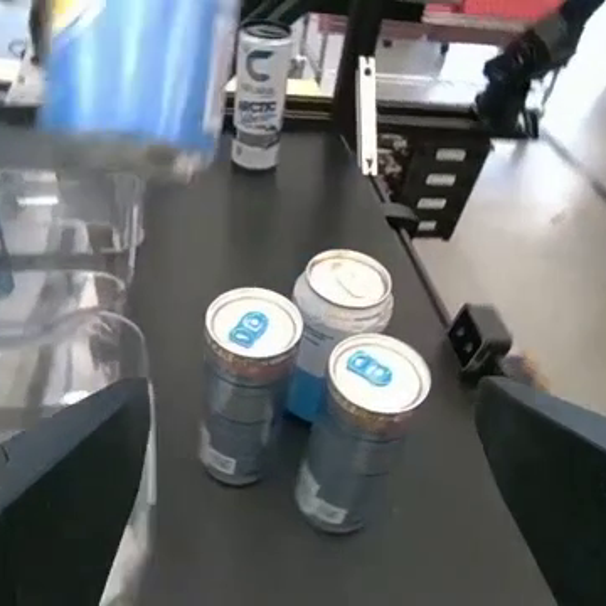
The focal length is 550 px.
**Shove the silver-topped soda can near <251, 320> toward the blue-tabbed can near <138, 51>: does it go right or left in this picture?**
Left.

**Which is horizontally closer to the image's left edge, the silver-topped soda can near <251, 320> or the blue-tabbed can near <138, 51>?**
The blue-tabbed can.

